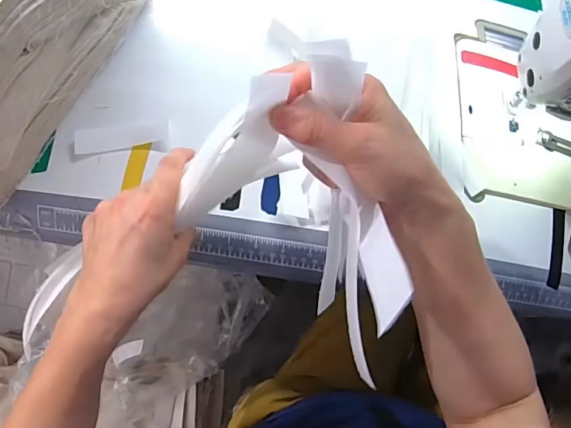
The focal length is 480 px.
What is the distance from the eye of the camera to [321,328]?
0.63 metres

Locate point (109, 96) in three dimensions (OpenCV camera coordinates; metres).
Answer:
(-0.174, -0.122, 0.453)

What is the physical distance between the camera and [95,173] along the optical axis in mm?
439

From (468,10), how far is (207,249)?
16.04 inches

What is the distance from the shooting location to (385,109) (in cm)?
28.5

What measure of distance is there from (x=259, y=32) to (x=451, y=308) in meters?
0.31

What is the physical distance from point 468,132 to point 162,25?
13.25 inches

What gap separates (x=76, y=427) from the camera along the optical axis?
1.066 feet

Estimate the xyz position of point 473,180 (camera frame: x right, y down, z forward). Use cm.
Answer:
(19.2, -3.5, 45.5)

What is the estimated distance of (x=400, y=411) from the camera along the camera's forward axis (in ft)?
1.51

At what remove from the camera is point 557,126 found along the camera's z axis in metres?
0.47

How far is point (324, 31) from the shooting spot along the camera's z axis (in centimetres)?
46.0

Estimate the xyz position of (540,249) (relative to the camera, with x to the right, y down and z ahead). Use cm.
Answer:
(27.2, 3.1, 44.8)

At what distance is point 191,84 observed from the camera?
45.3 centimetres

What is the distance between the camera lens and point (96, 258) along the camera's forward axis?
1.037ft
